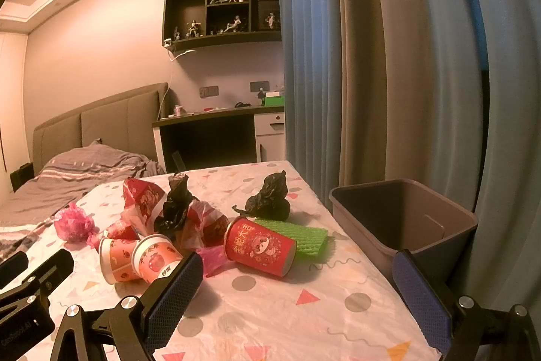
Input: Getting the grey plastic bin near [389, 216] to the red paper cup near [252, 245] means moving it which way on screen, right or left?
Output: left
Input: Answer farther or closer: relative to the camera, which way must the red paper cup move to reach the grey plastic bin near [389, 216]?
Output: farther
